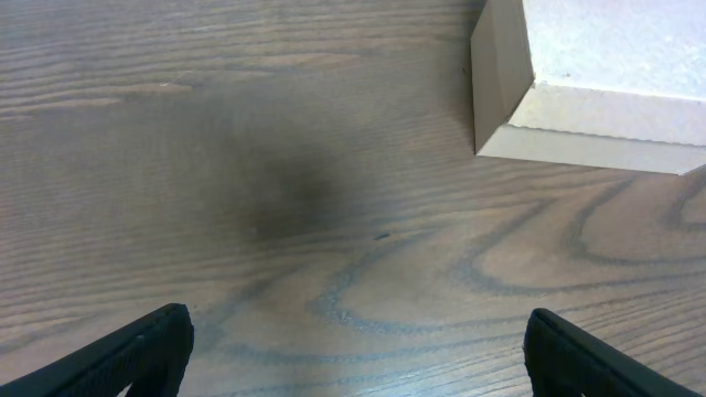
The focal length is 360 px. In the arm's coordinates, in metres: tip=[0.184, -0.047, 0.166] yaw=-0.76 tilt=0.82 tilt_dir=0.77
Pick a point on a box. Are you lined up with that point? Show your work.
Box: at (589, 65)
Where the gripper would land if lowered vertically: (341, 331)
Offset right in the picture ≈ 0.149 m
Offset up in the picture ≈ 0.155 m
Picture right, in the arm's axes = (cos(yaw), sin(yaw)) = (cos(-0.76), sin(-0.76)) = (0.725, -0.689)
Picture up, in the arm's axes = (-sin(yaw), cos(yaw)) = (0.689, 0.725)
Move = offset right * picture right + offset up * picture up = 0.149 * (0.725, -0.689) + 0.155 * (0.689, 0.725) = (0.215, 0.010) m
Target = tip + move = (0.184, -0.047) + (0.215, 0.010) = (0.399, -0.037) m
Length of the move = sqrt(0.215^2 + 0.010^2) = 0.215 m
Lined up (within 0.02 m)? 0.215 >= 0.02, so no
